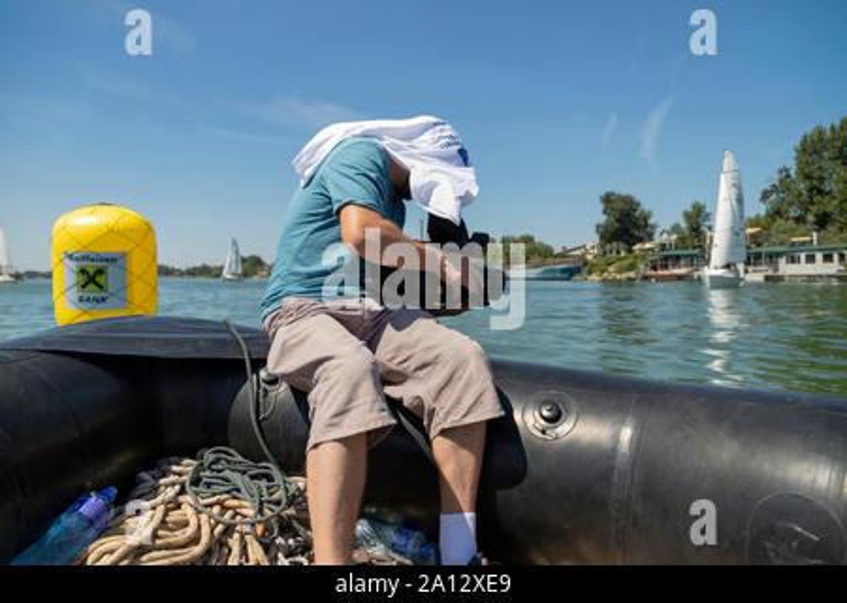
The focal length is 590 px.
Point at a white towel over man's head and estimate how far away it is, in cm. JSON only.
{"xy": [413, 153], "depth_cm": 163.7}
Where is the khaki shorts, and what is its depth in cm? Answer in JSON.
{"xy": [377, 368], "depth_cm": 140.0}
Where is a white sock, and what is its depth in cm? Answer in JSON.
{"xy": [458, 537], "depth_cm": 135.1}
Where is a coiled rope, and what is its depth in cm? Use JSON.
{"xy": [209, 509], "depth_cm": 150.7}
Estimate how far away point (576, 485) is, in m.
1.43
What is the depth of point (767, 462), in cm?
128.2
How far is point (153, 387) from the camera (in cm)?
183.4
